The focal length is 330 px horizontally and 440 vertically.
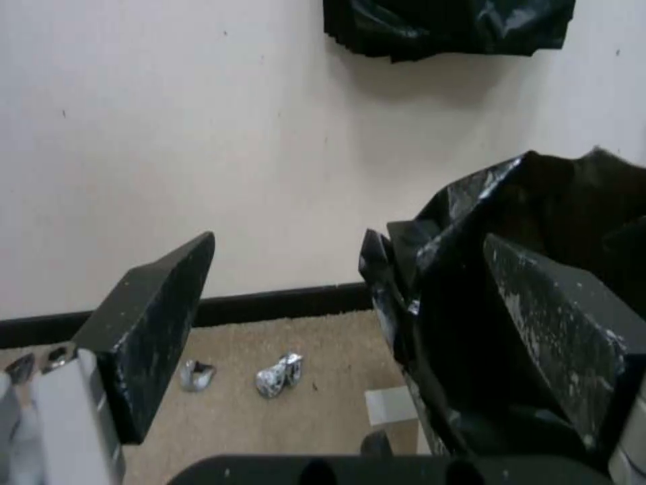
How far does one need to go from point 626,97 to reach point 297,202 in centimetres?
59.8

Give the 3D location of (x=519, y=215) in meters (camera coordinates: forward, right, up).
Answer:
(0.271, 0.162, 0.019)

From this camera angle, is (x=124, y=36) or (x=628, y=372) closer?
(x=628, y=372)

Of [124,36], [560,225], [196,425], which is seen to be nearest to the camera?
[560,225]

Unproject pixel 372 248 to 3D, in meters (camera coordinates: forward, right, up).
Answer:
(0.358, 0.053, -0.003)

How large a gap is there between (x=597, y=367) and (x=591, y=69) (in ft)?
2.16

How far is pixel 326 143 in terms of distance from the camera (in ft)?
1.88

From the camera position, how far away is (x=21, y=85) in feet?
1.63

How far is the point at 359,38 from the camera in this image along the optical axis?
44.2 cm

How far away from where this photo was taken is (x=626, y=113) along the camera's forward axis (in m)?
0.59

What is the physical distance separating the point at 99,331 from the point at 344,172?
0.54 meters

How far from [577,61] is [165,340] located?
0.69 m

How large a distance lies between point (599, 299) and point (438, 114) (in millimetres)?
530

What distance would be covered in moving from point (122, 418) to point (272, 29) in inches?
19.60

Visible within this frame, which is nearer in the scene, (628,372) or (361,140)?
(628,372)

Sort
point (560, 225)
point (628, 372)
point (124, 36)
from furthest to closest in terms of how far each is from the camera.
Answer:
point (124, 36), point (560, 225), point (628, 372)

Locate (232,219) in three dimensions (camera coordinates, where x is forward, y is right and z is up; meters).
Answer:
(0.622, -0.172, 0.037)

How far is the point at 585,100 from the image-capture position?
1.871 ft

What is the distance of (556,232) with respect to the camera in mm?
260

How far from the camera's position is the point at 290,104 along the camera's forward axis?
1.770 ft

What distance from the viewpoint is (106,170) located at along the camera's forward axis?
0.56 m

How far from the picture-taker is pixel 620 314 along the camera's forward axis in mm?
78

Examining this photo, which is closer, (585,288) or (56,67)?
(585,288)
